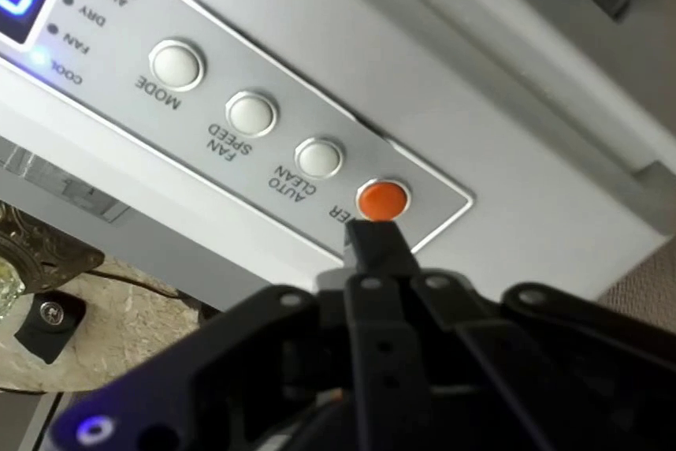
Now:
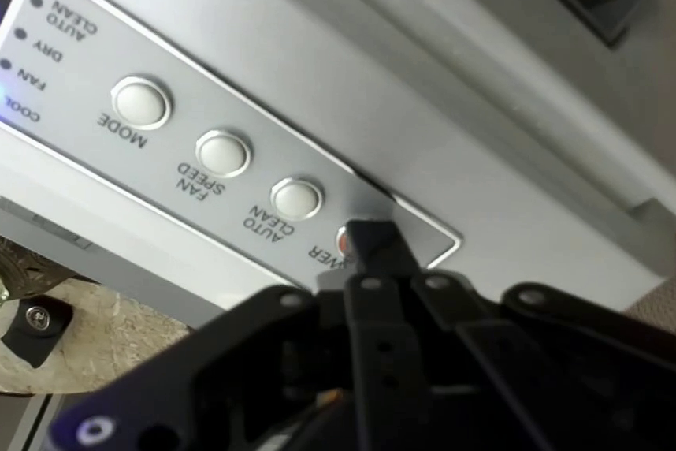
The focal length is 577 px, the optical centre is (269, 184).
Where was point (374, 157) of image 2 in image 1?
[390, 117]
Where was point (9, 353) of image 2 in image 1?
[22, 350]
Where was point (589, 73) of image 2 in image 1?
[594, 39]
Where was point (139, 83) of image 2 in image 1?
[175, 46]
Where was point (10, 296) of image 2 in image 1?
[26, 289]
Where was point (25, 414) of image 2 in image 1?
[36, 412]
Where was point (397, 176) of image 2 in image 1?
[414, 136]
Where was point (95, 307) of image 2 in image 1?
[108, 302]
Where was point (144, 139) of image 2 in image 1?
[178, 100]
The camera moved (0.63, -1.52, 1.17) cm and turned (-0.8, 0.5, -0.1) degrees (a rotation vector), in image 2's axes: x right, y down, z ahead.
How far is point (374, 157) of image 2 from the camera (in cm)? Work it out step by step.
Match in image 1: (390, 117)
Lens distortion: small
Without the rotation = (390, 117) rotated by (0.8, -0.5, 0.1) degrees = (385, 109)
Disparity in y = 109 - 157 = -48 px
Pixels from centre = 109 - 184 = -75 px
Depth = (focal length × move down - pixels from centre × move ahead) / disparity = (577 × (-1.52) - (-75) × 1.17) / (-48) = (-877.04 - (-87.75)) / (-48) = -789.29 / (-48) = 16.4 cm
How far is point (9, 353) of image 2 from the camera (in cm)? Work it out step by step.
Match in image 1: (22, 350)
Lens distortion: small
Without the rotation = (22, 350) rotated by (0.8, -0.5, 0.1) degrees = (17, 341)
Disparity in y = 341 - 353 = -12 px
Pixels from centre = 341 - 184 = 157 px
Depth = (focal length × move down - pixels from centre × move ahead) / disparity = (577 × (-1.52) - 157 × 1.17) / (-12) = (-877.04 - 183.69) / (-12) = -1060.73 / (-12) = 88.4 cm
